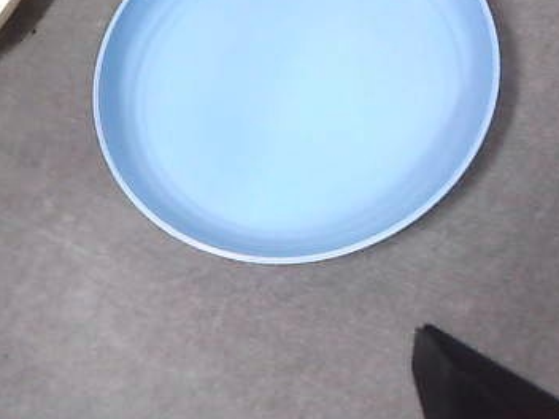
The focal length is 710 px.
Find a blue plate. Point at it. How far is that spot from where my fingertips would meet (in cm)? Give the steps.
Where the fingertips would meet: at (191, 350), depth ≈ 12.3 cm
Blue plate: at (300, 80), depth ≈ 37.6 cm
Ahead = object depth − fingertip depth = 37.6 − 12.3 = 25.3 cm
Right of the fingertips ≈ 6.0 cm
Down from the fingertips ≈ -8.2 cm
Straight-line distance = √(ahead² + right² + down²) = √(25.3² + 6.0² + (-8.2)²) = 27.3 cm
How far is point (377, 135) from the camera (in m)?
0.355
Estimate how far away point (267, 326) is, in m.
0.340
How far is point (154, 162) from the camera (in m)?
0.375
